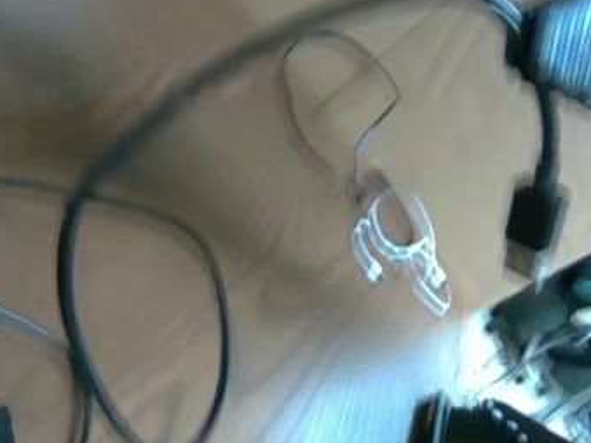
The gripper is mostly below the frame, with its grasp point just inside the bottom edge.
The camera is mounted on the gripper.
[request] Estimate depth: the plug at (536, 215).
[reply] Around 159 millimetres
[request] left or right of the jaws: the plug at (536, 215)
[reply] Right
